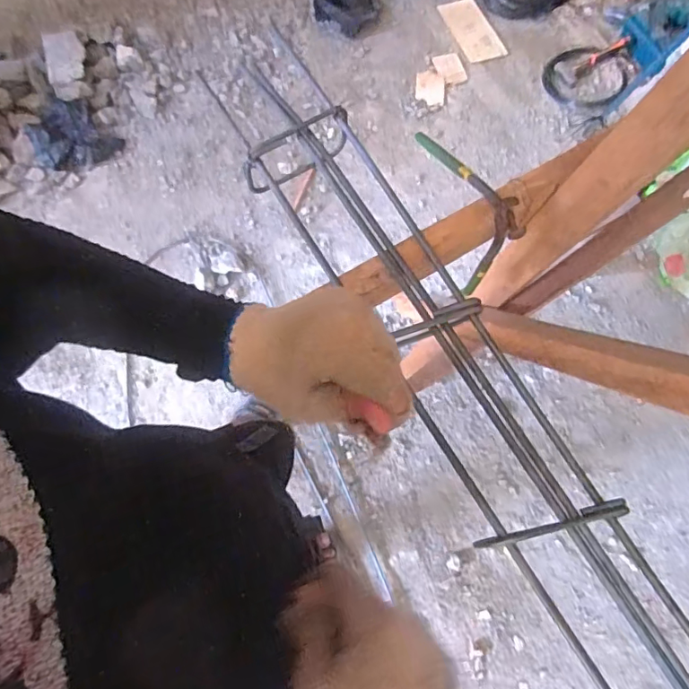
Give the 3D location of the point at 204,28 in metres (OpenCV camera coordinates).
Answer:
(-0.574, -1.293, 2.087)

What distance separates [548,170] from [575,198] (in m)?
0.049

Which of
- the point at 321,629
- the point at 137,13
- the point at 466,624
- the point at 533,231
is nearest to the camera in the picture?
the point at 321,629

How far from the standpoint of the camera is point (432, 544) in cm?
137.4

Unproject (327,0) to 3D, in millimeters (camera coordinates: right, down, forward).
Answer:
(-65, -1350, 1996)

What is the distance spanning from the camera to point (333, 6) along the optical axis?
79.08 inches

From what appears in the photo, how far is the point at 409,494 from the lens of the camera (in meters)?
1.429

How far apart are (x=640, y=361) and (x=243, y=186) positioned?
141.8 cm

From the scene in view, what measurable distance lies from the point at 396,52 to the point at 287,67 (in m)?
0.426

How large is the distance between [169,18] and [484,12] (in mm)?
1288

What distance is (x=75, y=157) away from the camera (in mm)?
1722

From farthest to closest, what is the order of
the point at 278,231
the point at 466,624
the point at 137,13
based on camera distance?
the point at 137,13, the point at 278,231, the point at 466,624

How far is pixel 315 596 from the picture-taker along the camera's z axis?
0.312 m

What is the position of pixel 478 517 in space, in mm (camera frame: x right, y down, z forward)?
(346, 445, 1360)

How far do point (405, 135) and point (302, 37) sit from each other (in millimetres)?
636

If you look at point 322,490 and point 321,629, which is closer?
point 321,629

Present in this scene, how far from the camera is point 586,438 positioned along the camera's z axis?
149.2 cm

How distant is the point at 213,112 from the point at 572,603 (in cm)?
188.0

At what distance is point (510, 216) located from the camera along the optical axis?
0.558 meters

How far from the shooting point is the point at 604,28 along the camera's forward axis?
2.016 meters

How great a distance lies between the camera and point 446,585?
1.338m

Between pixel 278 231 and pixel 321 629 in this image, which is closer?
pixel 321 629
